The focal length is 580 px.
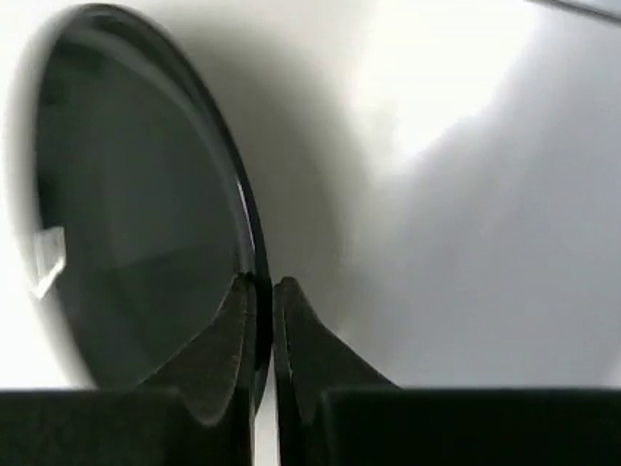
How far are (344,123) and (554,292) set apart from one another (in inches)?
3.23

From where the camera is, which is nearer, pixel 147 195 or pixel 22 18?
pixel 147 195

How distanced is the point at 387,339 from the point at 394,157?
2.42 inches

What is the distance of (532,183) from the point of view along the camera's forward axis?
17.3cm

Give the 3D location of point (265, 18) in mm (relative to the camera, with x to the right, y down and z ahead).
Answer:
(-15, -70, 185)

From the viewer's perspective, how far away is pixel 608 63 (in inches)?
6.28

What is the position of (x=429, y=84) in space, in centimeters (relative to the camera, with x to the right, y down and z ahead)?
(3.6, -4.5, 17.5)

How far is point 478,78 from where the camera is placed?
0.558ft

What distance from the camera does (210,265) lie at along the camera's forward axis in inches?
7.12

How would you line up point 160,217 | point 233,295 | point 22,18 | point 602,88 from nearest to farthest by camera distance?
point 233,295 → point 602,88 → point 160,217 → point 22,18

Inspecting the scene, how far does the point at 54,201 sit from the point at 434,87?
146mm

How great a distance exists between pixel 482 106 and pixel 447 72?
0.57 inches

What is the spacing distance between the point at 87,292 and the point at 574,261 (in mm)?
172

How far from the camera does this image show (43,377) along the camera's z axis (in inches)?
10.07

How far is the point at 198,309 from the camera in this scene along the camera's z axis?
0.189 meters

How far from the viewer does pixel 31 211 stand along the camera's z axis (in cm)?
22.6

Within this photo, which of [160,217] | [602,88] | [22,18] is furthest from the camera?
[22,18]

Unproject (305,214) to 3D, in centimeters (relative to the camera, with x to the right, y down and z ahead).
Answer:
(-0.2, -0.6, 19.7)

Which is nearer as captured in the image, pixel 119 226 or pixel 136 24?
pixel 136 24

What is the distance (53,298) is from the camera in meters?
0.231

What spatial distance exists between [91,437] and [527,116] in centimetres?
16.2

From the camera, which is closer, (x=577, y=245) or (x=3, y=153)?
(x=577, y=245)

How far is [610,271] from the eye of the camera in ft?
0.564
